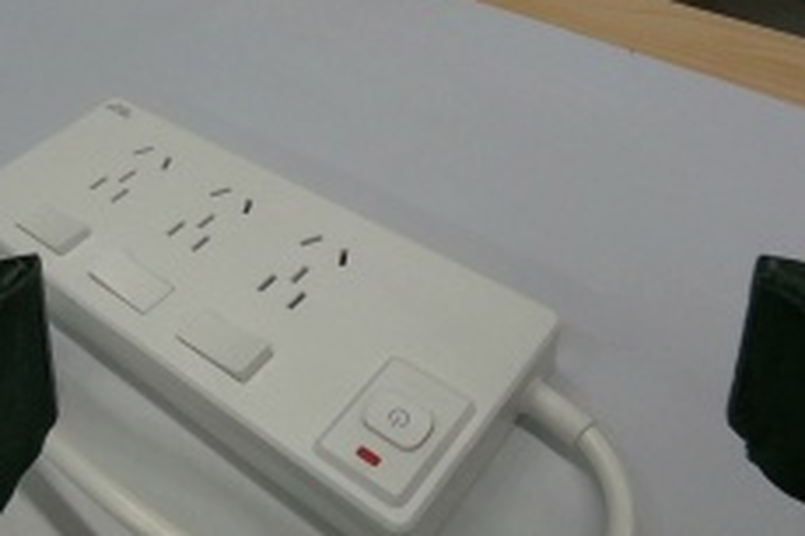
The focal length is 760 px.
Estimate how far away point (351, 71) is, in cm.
37.6
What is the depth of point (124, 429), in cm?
24.0
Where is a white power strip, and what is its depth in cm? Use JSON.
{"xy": [341, 352], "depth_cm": 22.4}
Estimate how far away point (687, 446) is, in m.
0.221
